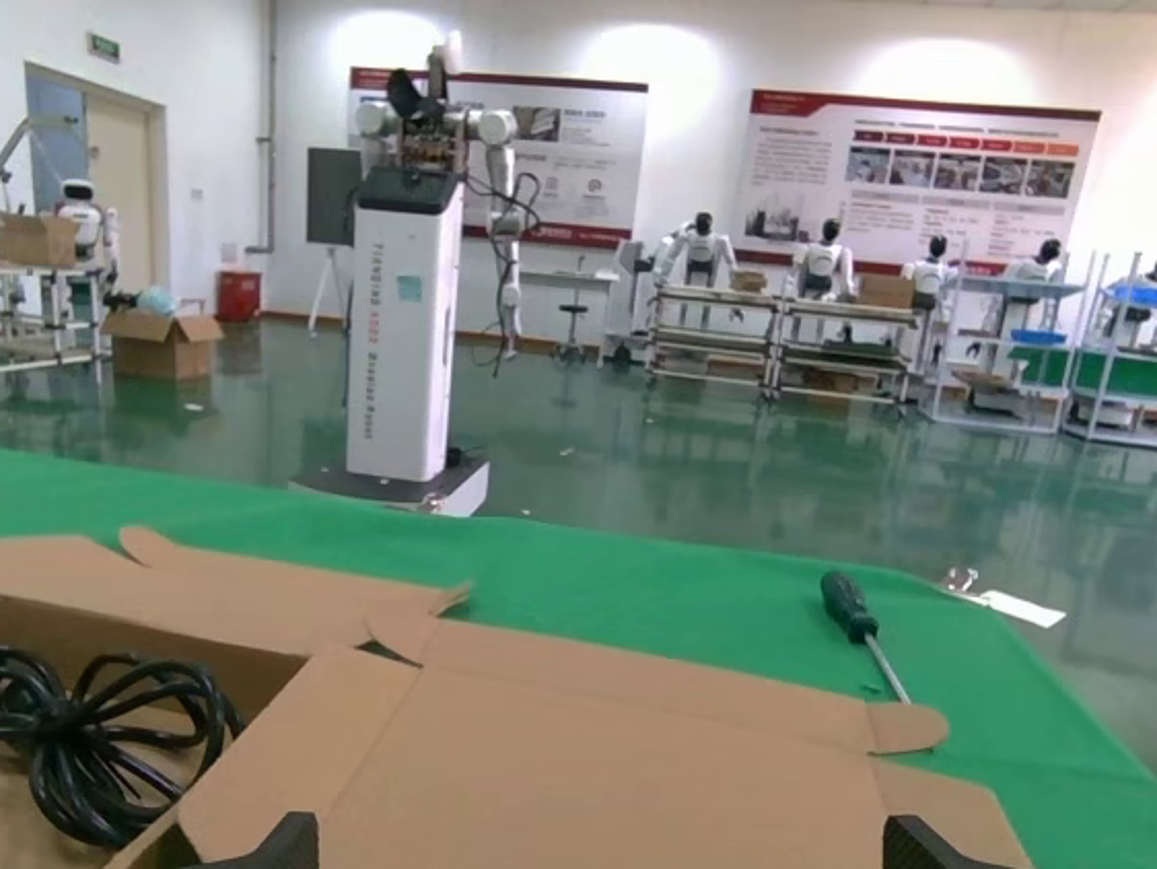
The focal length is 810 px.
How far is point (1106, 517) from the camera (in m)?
4.009
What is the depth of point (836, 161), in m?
6.126
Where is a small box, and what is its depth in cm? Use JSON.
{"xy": [880, 289], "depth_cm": 592.4}
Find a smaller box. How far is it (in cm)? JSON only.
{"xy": [171, 349], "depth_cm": 507.9}
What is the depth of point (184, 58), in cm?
620.6
